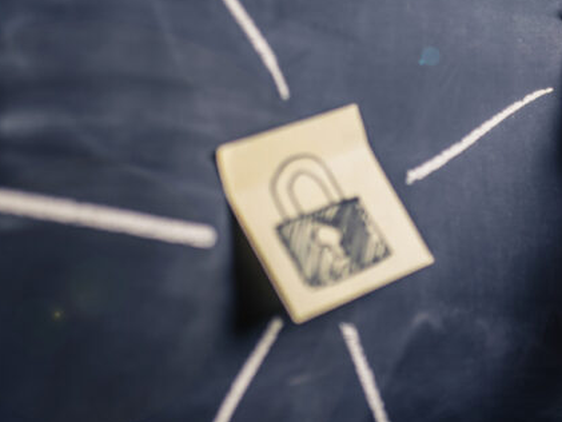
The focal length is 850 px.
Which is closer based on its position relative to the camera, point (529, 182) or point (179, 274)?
point (179, 274)

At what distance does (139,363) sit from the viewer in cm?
49

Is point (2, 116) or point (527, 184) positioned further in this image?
point (527, 184)

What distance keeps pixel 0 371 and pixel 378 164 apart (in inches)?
9.6

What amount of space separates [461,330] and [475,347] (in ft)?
0.05

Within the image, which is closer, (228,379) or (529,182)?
(228,379)

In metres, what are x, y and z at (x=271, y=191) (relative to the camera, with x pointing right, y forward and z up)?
(0.00, 0.50, 0.01)

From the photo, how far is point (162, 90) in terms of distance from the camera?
50 centimetres

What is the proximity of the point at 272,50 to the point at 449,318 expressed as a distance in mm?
208

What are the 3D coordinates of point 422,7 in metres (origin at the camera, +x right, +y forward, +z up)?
(0.10, 0.57, 0.14)

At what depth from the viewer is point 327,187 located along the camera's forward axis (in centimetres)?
51

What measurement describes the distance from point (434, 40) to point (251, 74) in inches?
5.4

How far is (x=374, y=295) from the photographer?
539 mm

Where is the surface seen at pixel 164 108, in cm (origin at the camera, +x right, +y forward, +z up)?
(-6, 50, 6)

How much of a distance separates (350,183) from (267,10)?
118mm

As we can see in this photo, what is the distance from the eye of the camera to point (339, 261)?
0.50 meters

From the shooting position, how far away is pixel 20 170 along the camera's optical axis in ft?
1.54

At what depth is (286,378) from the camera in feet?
1.68

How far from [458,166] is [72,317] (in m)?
0.26

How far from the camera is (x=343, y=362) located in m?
0.53

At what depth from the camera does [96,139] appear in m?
0.48
